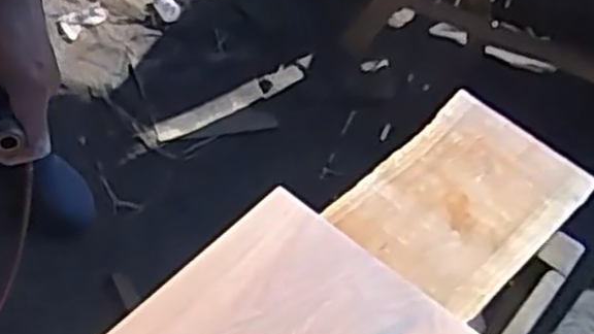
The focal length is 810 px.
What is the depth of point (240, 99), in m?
1.680
